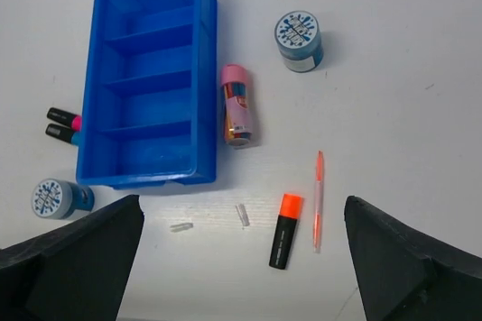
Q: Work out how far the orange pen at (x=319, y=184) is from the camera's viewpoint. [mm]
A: 506 mm.
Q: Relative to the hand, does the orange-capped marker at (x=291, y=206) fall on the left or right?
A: Right.
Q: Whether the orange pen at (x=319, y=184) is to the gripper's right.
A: Yes.
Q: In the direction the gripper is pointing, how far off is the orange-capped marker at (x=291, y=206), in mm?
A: 190 mm.
